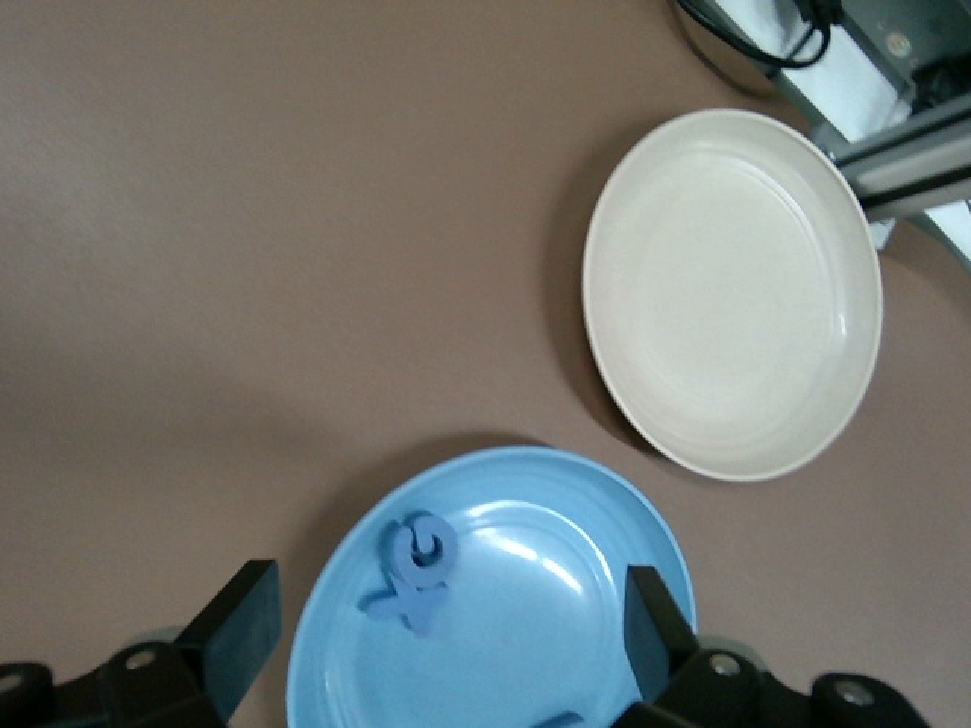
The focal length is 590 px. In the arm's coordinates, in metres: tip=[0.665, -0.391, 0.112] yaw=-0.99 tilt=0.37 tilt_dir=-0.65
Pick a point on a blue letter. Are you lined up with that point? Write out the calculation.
Blue letter: at (414, 571)
Spot straight below the gripper: (390, 520)
Gap right in the picture ≈ 0.012 m
Gap up in the picture ≈ -0.024 m
Picture right, in the arm's axes = (cos(yaw), sin(yaw)) = (cos(-0.99), sin(-0.99)) = (0.549, -0.836)
Picture up, in the arm's axes = (-sin(yaw), cos(yaw)) = (0.836, 0.549)
Move = gap right * picture right + gap up * picture up = 0.012 * (0.549, -0.836) + (-0.024) * (0.836, 0.549) = (-0.013, -0.023) m
Target = tip + move = (0.665, -0.391) + (-0.013, -0.023) = (0.652, -0.414) m
Distance to move = sqrt((-0.013)^2 + (-0.023)^2) = 0.026 m
Lined up (within 0.02 m)? 0.026 >= 0.02, so no
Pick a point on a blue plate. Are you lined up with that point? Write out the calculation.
Blue plate: at (501, 654)
Spot straight below the gripper: (390, 520)
Gap right in the picture ≈ 0.056 m
Gap up in the picture ≈ -0.073 m
Picture right, in the arm's axes = (cos(yaw), sin(yaw)) = (cos(-0.99), sin(-0.99)) = (0.549, -0.836)
Picture up, in the arm's axes = (-sin(yaw), cos(yaw)) = (0.836, 0.549)
Move = gap right * picture right + gap up * picture up = 0.056 * (0.549, -0.836) + (-0.073) * (0.836, 0.549) = (-0.030, -0.087) m
Target = tip + move = (0.665, -0.391) + (-0.030, -0.087) = (0.635, -0.478) m
Distance to move = sqrt((-0.030)^2 + (-0.087)^2) = 0.092 m
Lined up (within 0.02 m)? 0.092 >= 0.02, so no
